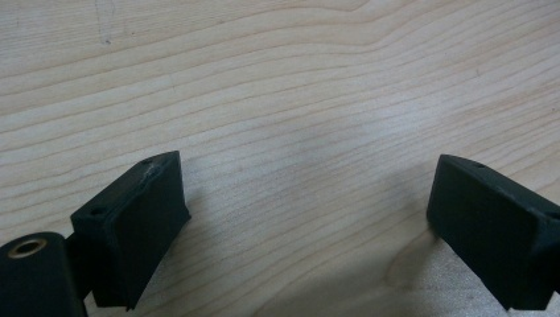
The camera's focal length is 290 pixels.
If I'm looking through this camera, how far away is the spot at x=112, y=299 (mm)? ~64 mm
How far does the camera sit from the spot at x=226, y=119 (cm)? ~11.8 cm
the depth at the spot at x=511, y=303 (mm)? ~61 mm
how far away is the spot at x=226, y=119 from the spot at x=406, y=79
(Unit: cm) ~8.1 cm
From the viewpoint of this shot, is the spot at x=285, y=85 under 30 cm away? yes
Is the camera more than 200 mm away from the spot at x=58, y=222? no
